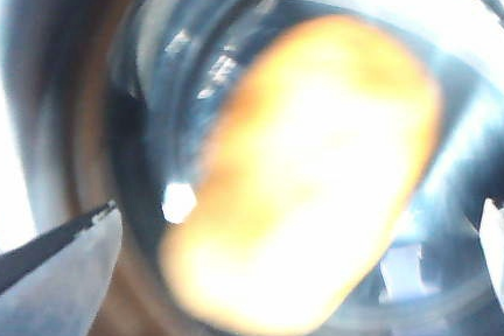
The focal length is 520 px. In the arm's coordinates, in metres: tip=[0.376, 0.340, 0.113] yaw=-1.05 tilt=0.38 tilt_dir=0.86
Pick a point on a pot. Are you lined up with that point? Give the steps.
Pot: at (48, 13)
Going straight down, the gripper lands at: (324, 198)
Offset right in the picture ≈ -0.082 m
Offset up in the picture ≈ 0.055 m
Picture right, in the arm's axes = (cos(yaw), sin(yaw)) = (cos(-1.05), sin(-1.05)) = (0.498, -0.867)
Picture up, in the arm's axes = (-sin(yaw), cos(yaw)) = (0.867, 0.498)
Move = offset right · picture right + offset up · picture up = -0.082 · (0.498, -0.867) + 0.055 · (0.867, 0.498) = (0.007, 0.098) m
New position = tip + move = (0.376, 0.340) + (0.007, 0.098) = (0.383, 0.438) m
Distance to move = √(0.007² + 0.098²) = 0.098 m
Lined up (within 0.02 m)? 0.098 ≥ 0.02, so no
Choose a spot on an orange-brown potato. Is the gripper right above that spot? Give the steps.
Orange-brown potato: at (309, 170)
Going straight down, the gripper lands at: (324, 198)
Offset right in the picture ≈ -0.004 m
Offset up in the picture ≈ 0.008 m
Picture right, in the arm's axes = (cos(yaw), sin(yaw)) = (cos(-1.05), sin(-1.05)) = (0.498, -0.867)
Picture up, in the arm's axes = (-sin(yaw), cos(yaw)) = (0.867, 0.498)
Move = offset right · picture right + offset up · picture up = -0.004 · (0.498, -0.867) + 0.008 · (0.867, 0.498) = (0.005, 0.007) m
New position = tip + move = (0.376, 0.340) + (0.005, 0.007) = (0.381, 0.347) m
Distance to move = √(0.005² + 0.007²) = 0.009 m
Lined up (within 0.02 m)? 0.009 < 0.02, so yes
